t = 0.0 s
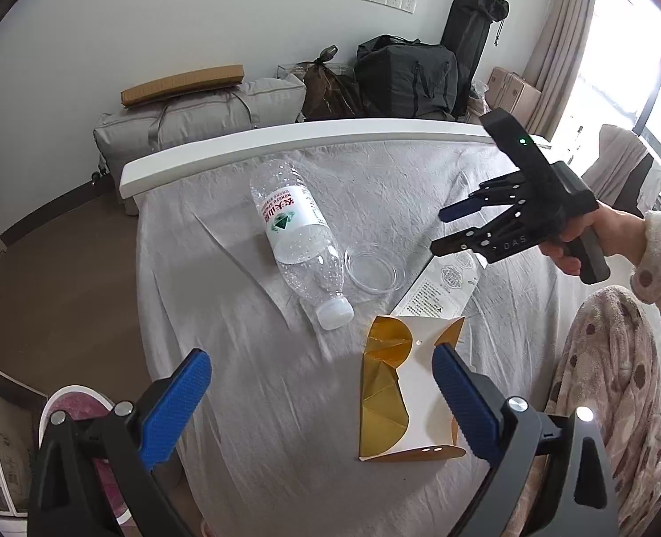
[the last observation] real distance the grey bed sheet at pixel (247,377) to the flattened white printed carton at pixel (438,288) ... 9.1 in.
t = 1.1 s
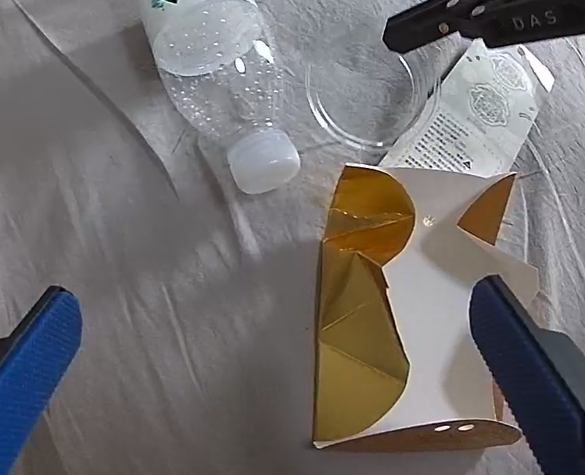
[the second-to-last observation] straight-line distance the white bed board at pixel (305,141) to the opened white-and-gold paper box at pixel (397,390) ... 15.0 in.
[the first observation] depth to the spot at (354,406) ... 8.7 in.
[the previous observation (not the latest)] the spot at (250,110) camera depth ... 27.6 in.
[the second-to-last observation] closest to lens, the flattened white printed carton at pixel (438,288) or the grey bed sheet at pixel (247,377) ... The grey bed sheet.
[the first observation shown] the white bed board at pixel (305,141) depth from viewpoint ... 16.1 in.
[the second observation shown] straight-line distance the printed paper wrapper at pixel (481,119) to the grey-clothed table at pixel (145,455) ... 10.7 in.
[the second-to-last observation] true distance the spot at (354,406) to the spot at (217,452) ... 5.1 in.
